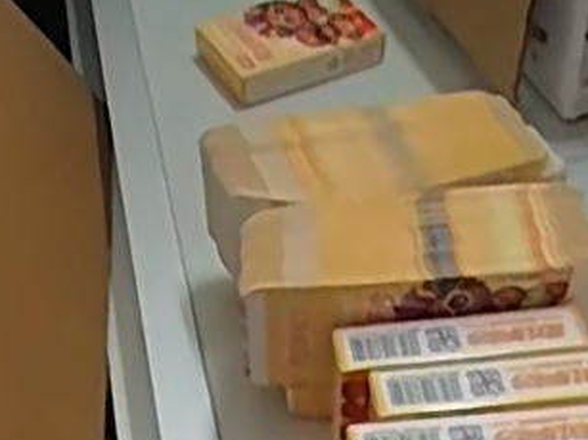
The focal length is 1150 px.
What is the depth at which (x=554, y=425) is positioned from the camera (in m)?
0.396

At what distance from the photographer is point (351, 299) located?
0.426 m

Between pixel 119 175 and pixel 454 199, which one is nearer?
pixel 454 199

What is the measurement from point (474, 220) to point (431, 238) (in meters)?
0.018

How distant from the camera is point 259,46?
0.677 metres

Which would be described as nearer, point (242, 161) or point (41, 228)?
point (242, 161)

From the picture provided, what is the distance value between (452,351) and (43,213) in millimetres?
250

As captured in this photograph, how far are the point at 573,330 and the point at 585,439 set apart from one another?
2.08 inches

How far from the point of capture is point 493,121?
496mm

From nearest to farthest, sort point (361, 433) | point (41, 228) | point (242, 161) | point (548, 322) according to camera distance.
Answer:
point (361, 433) → point (548, 322) → point (242, 161) → point (41, 228)

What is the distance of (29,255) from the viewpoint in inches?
21.95

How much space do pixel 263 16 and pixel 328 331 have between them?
315 millimetres

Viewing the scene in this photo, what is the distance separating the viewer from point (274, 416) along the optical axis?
48.3 centimetres

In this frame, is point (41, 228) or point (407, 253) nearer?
point (407, 253)

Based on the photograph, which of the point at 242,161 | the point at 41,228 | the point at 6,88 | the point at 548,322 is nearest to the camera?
the point at 548,322

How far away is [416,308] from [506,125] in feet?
0.349

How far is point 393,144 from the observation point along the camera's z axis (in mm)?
486

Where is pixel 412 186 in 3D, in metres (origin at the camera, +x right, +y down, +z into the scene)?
(0.047, -0.013, 0.463)

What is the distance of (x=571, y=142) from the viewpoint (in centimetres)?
62.1

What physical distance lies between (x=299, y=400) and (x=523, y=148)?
5.50 inches

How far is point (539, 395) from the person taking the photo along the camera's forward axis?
0.406 metres

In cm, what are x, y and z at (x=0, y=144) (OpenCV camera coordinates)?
(-14.8, -3.9, 57.1)

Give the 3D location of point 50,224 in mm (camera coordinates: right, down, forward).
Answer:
(-126, 2, 587)
